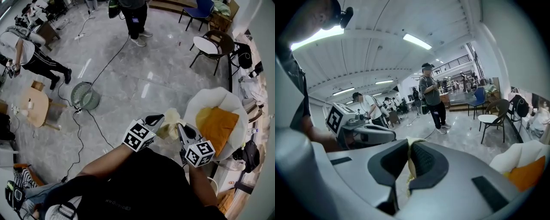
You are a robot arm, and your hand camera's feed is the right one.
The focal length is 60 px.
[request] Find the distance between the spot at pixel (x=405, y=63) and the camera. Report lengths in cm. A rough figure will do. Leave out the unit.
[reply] 306
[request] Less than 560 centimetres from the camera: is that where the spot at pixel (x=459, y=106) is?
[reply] Yep
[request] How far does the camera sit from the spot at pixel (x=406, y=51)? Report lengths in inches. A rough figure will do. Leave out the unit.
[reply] 84
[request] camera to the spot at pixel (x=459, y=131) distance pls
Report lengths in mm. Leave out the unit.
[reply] 1314
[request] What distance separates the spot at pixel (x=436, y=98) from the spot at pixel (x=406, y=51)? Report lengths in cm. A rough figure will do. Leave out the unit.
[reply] 236
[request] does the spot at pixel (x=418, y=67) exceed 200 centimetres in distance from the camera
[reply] Yep
